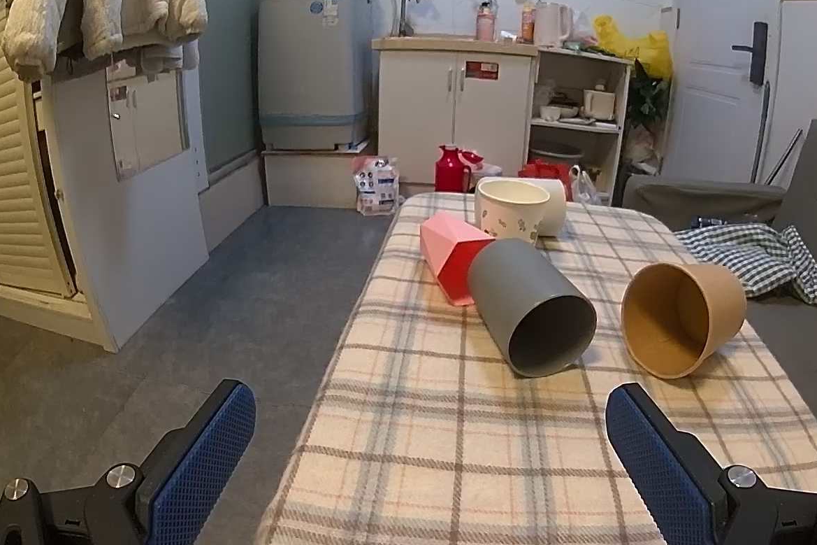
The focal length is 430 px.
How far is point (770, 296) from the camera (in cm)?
78.1
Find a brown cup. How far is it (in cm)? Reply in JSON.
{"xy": [680, 313], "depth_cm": 34.5}
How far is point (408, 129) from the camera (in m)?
1.942
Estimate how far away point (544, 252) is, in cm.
48.3
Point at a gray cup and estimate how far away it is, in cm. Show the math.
Position in the image: (540, 322)
Edge pixels: (476, 257), (575, 360)
Size in pixels = sqrt((575 - 476)^2 + (360 - 257)^2) = 143 px
Physical size: about 11.2 cm
Distance from the camera = focal length * physical size / size in pixels = 430 * 11.2 / 143 = 33.7 cm
